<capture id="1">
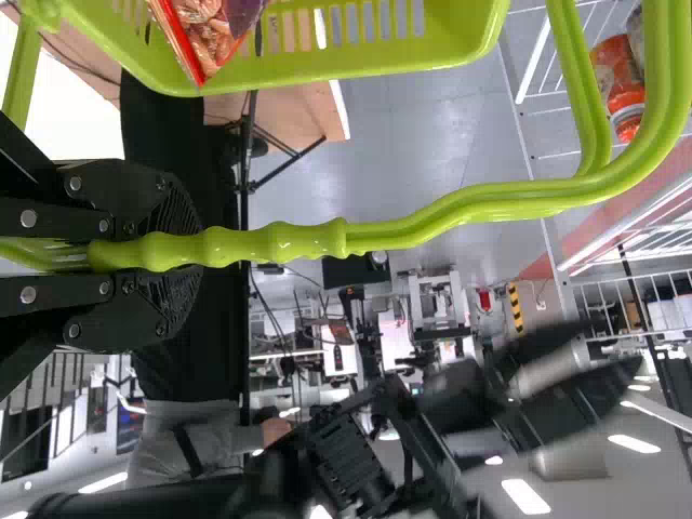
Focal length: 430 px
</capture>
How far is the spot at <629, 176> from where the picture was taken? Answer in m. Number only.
0.144

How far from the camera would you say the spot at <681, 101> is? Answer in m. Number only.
0.136

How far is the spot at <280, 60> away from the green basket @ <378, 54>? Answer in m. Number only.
0.081

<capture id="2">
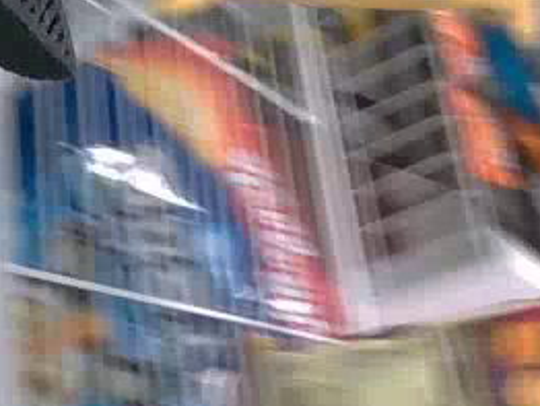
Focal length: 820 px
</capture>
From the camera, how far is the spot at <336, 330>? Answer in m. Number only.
0.507

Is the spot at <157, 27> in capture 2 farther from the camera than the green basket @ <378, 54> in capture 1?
yes

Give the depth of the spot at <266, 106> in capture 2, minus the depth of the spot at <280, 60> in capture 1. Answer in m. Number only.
0.182

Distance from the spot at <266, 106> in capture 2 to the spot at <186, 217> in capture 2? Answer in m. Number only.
0.102

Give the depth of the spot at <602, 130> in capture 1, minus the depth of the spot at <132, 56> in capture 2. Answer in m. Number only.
-0.309

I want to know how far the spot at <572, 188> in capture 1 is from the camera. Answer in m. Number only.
0.147

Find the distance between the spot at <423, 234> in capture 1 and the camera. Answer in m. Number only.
0.155

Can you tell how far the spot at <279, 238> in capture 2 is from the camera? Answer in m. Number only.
0.502

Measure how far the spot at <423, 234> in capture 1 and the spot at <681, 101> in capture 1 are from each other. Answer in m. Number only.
0.092

